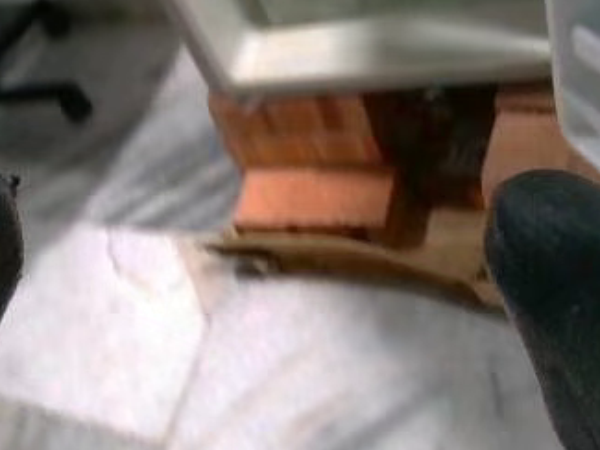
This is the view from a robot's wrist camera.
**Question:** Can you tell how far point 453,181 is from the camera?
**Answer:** The camera sees point 453,181 at a depth of 98.4 centimetres.

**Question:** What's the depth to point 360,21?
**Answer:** In camera coordinates, point 360,21 has a depth of 85.1 centimetres.

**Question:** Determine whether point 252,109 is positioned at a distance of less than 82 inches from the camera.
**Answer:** yes

